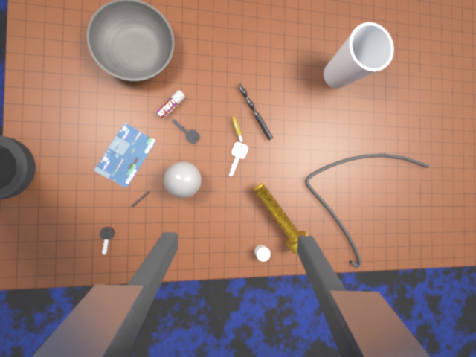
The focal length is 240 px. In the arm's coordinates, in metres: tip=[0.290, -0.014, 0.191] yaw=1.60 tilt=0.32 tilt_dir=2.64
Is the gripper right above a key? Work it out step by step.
Key: pixel (238, 155)
Going straight down, the gripper lands at: (213, 205)
Gap right in the picture ≈ 0.038 m
Gap up in the picture ≈ 0.084 m
Picture right, in the arm's axes = (cos(yaw), sin(yaw)) = (cos(1.60), sin(1.60)) = (-0.029, 1.000)
Picture up, in the arm's axes = (-sin(yaw), cos(yaw)) = (-1.000, -0.029)
Move = gap right × picture right + gap up × picture up = 0.038 × (-0.029, 1.000) + 0.084 × (-1.000, -0.029) = (-0.085, 0.036) m
New position = tip + move = (0.290, -0.014) + (-0.085, 0.036) = (0.205, 0.022) m
Distance to move = √((-0.085)² + 0.036²) = 0.092 m
Lined up (within 0.02 m)? 0.092 ≥ 0.02, so no
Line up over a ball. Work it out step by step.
Ball: pixel (182, 180)
Going straight down, the gripper lands at: (213, 205)
Gap right in the picture ≈ -0.046 m
Gap up in the picture ≈ 0.038 m
Picture right, in the arm's axes = (cos(yaw), sin(yaw)) = (cos(1.60), sin(1.60)) = (-0.029, 1.000)
Picture up, in the arm's axes = (-sin(yaw), cos(yaw)) = (-1.000, -0.029)
Move = gap right × picture right + gap up × picture up = -0.046 × (-0.029, 1.000) + 0.038 × (-1.000, -0.029) = (-0.037, -0.047) m
New position = tip + move = (0.290, -0.014) + (-0.037, -0.047) = (0.253, -0.061) m
Distance to move = √((-0.037)² + (-0.047)²) = 0.060 m
Already lined up (within 0.02 m)? 0.060 ≥ 0.02, so no
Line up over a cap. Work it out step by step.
Cap: pixel (262, 253)
Going straight down, the gripper lands at: (213, 205)
Gap right in the picture ≈ 0.079 m
Gap up in the picture ≈ -0.073 m
Picture right, in the arm's axes = (cos(yaw), sin(yaw)) = (cos(1.60), sin(1.60)) = (-0.029, 1.000)
Picture up, in the arm's axes = (-sin(yaw), cos(yaw)) = (-1.000, -0.029)
Move = gap right × picture right + gap up × picture up = 0.079 × (-0.029, 1.000) + (-0.073) × (-1.000, -0.029) = (0.071, 0.081) m
New position = tip + move = (0.290, -0.014) + (0.071, 0.081) = (0.361, 0.067) m
Distance to move = √(0.071² + 0.081²) = 0.108 m
Already lined up (within 0.02 m)? 0.108 ≥ 0.02, so no
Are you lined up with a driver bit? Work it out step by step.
Driver bit: pixel (141, 198)
Going straight down, the gripper lands at: (213, 205)
Gap right in the picture ≈ -0.110 m
Gap up in the picture ≈ 0.010 m
Picture right, in the arm's axes = (cos(yaw), sin(yaw)) = (cos(1.60), sin(1.60)) = (-0.029, 1.000)
Picture up, in the arm's axes = (-sin(yaw), cos(yaw)) = (-1.000, -0.029)
Move = gap right × picture right + gap up × picture up = -0.110 × (-0.029, 1.000) + 0.010 × (-1.000, -0.029) = (-0.007, -0.110) m
New position = tip + move = (0.290, -0.014) + (-0.007, -0.110) = (0.283, -0.124) m
Distance to move = √((-0.007)² + (-0.110)²) = 0.110 m
Lined up (within 0.02 m)? 0.110 ≥ 0.02, so no
